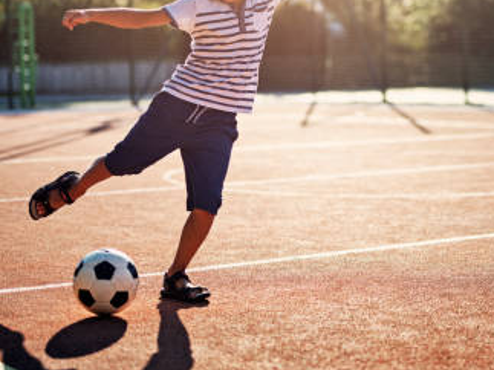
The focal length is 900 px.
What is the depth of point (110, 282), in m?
3.779
